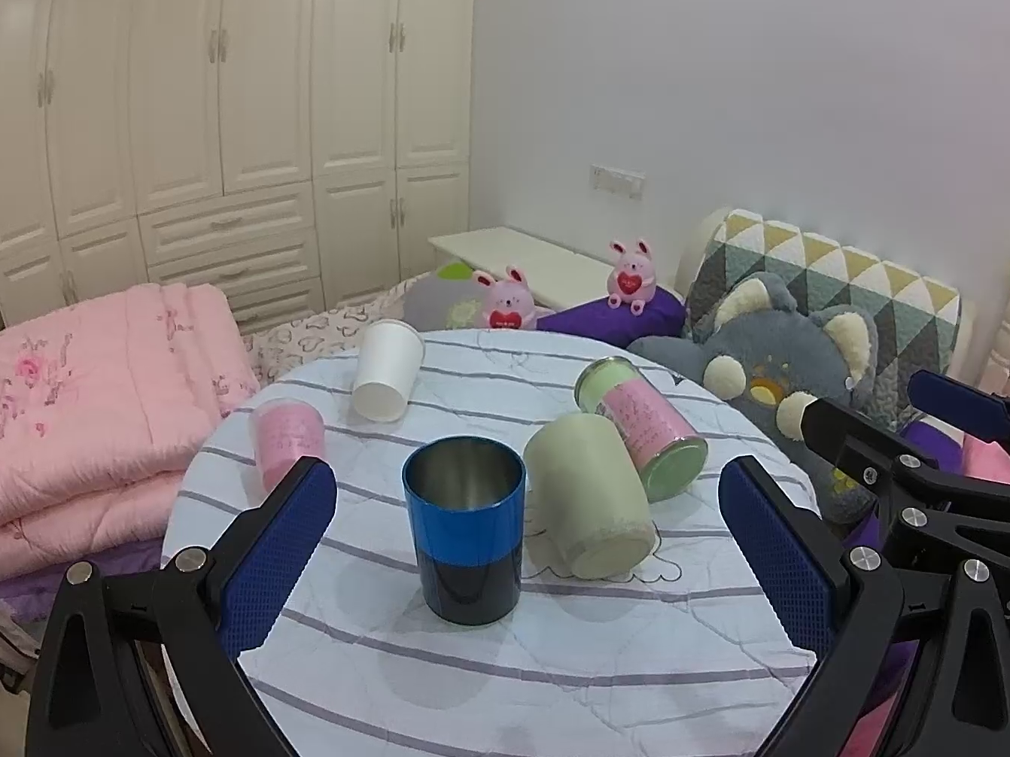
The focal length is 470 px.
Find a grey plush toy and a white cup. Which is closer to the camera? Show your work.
Grey plush toy: at (770, 359), depth ≈ 82.5 cm
White cup: at (390, 352), depth ≈ 44.3 cm
Comparison: 44.3 < 82.5
Closer: white cup
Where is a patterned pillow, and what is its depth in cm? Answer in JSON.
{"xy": [917, 311], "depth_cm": 71.3}
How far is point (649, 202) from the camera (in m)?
1.431
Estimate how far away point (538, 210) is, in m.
1.888
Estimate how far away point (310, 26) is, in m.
1.471
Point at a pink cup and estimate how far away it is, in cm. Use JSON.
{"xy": [290, 430], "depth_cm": 32.7}
